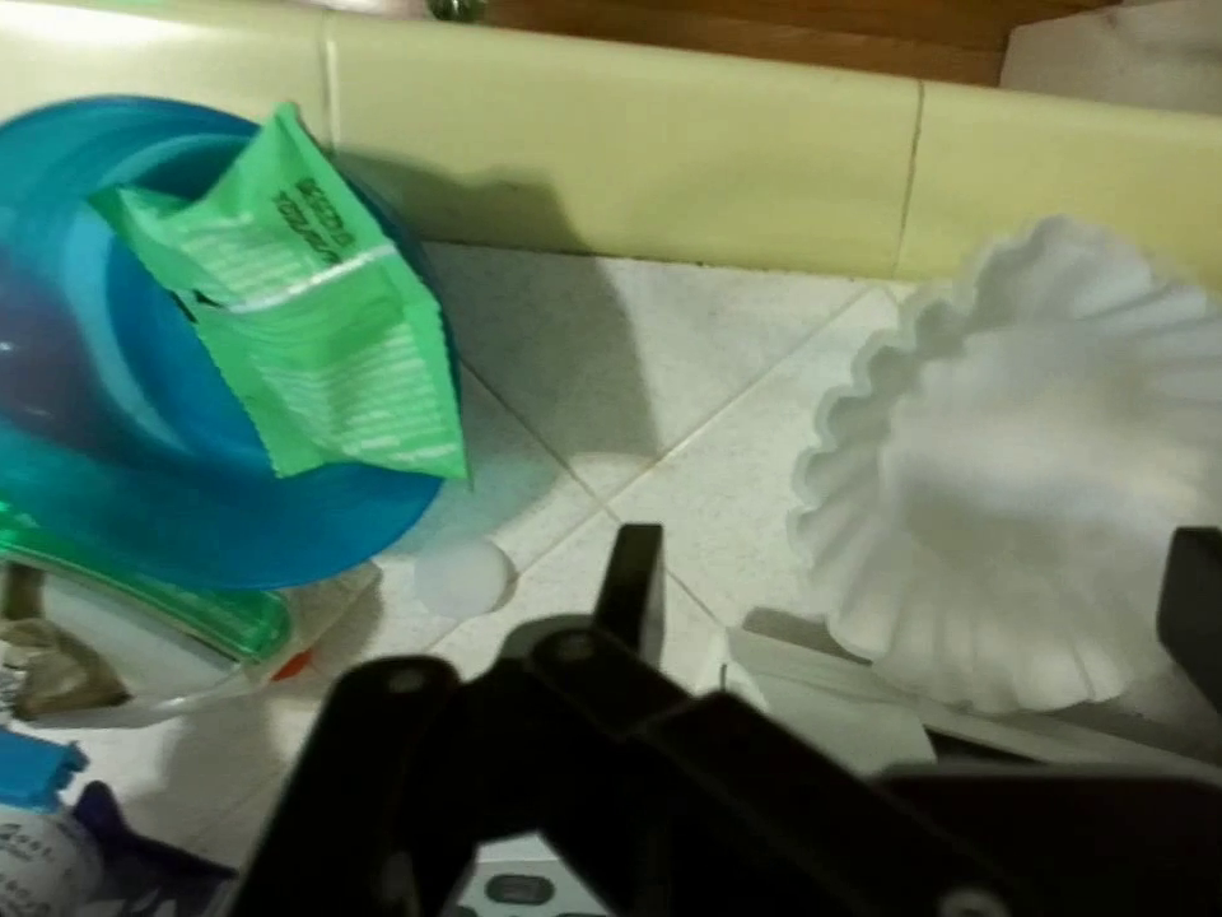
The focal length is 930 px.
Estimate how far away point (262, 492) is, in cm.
26.9
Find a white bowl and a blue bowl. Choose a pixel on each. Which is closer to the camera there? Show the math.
White bowl: pixel (1048, 433), depth ~ 29.6 cm
Blue bowl: pixel (205, 524), depth ~ 25.6 cm
Depths: 25.6 < 29.6
Closer to the camera: blue bowl
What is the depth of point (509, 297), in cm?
26.6
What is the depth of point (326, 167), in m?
0.187
